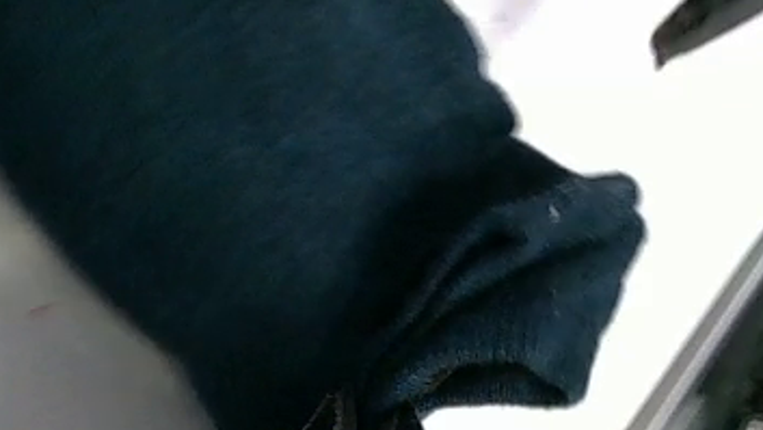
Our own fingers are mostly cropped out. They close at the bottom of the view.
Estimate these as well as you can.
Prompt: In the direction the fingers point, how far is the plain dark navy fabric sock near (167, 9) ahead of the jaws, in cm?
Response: 2.2 centimetres

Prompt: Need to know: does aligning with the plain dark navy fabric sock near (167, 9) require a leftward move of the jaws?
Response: yes

